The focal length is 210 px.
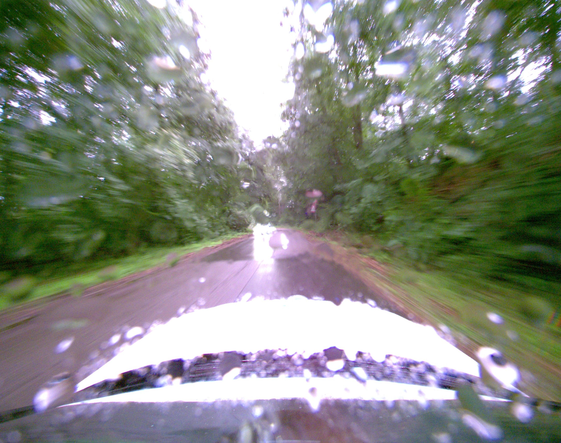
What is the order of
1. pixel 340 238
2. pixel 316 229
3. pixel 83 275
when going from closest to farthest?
1. pixel 83 275
2. pixel 340 238
3. pixel 316 229

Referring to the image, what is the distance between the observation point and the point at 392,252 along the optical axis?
8.84m

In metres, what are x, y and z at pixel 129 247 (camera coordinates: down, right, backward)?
(1.41, -7.99, -10.83)

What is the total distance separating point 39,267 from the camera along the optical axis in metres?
7.57

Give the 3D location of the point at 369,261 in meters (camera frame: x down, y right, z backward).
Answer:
(1.50, 3.14, -7.72)

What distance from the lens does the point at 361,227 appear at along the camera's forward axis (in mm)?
15084

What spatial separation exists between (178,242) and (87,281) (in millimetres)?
9185

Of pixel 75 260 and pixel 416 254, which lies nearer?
pixel 416 254

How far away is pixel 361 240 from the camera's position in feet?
42.5

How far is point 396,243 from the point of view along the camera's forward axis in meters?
9.87

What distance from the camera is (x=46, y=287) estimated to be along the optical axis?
528 centimetres

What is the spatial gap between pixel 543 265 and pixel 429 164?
7.97 metres

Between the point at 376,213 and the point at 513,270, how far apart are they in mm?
8287

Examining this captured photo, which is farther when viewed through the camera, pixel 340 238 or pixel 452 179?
pixel 340 238

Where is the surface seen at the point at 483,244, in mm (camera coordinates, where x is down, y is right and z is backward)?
(728, 6008, -6339)

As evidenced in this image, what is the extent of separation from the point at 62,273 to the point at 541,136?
43.2 feet

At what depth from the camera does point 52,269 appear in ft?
25.5

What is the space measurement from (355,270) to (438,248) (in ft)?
9.78

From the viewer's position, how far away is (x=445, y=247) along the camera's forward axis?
6714 millimetres

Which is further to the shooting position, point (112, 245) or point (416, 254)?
point (112, 245)

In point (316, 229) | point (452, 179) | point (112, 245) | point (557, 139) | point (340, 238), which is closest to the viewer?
point (557, 139)

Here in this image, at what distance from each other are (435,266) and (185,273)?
795cm

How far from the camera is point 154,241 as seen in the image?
47.0 ft
